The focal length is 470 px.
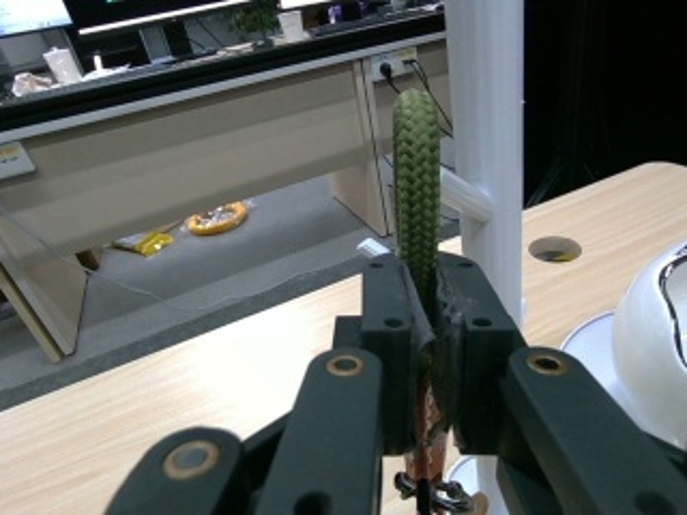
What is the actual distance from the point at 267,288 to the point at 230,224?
615mm

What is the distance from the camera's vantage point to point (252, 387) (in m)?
0.368

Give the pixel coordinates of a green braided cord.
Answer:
(417, 183)

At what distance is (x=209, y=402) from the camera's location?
0.364 meters

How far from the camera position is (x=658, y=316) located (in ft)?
0.674

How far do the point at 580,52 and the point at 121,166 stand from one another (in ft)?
4.317

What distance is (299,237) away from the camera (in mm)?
2045

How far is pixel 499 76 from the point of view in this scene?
119mm

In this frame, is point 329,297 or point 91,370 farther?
point 91,370

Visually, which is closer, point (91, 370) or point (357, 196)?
point (91, 370)

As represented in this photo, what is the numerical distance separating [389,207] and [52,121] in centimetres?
109.8

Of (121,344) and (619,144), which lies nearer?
(619,144)

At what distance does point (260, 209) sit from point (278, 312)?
1.978 m

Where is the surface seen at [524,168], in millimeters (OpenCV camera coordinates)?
(560, -275, 1395)

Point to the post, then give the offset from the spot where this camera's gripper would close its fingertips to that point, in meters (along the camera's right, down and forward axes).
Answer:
[466,198], offset (0.018, -0.025, 0.022)

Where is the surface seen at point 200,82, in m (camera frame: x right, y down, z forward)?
(-0.332, -0.410, 1.117)

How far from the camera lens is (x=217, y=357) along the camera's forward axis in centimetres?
40.8

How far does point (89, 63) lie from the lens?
1740 millimetres

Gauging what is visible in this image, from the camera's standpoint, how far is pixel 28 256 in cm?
141.9
